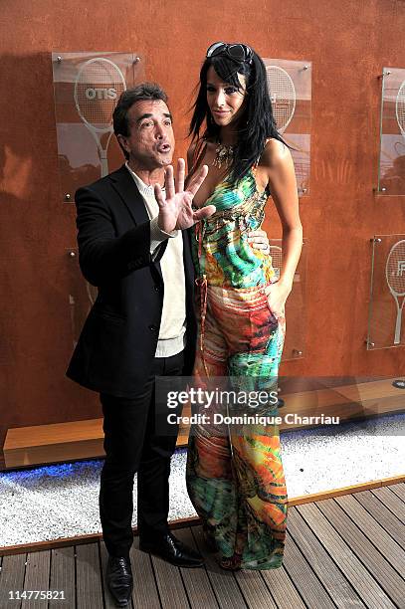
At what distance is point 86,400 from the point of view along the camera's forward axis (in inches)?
115

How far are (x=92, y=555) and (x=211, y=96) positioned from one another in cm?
182

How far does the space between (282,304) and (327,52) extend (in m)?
1.73

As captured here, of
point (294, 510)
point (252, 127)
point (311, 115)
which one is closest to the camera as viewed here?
point (252, 127)

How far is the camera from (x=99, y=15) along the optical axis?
2.52m

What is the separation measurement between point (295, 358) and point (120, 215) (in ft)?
5.75

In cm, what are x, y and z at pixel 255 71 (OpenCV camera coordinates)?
(17, -76, 178)

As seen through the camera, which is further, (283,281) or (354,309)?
(354,309)

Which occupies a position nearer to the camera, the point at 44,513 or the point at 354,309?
the point at 44,513

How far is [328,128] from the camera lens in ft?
9.96

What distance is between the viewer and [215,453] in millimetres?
2062

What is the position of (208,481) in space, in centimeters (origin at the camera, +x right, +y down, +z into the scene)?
(2, 67, 210)

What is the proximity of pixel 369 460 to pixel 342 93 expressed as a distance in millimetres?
2016

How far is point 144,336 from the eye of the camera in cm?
183

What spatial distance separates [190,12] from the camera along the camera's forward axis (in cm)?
265

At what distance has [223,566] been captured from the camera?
83.7 inches

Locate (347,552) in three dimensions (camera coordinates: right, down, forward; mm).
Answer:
(588, 1004, 2223)

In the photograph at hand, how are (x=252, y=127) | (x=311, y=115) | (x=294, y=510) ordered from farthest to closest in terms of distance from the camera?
(x=311, y=115) > (x=294, y=510) > (x=252, y=127)

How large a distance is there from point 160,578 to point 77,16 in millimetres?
2418

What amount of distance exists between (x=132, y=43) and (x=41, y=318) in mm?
1399

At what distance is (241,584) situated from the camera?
205 centimetres

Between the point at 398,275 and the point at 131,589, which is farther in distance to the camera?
the point at 398,275

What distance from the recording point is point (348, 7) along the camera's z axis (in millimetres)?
2949
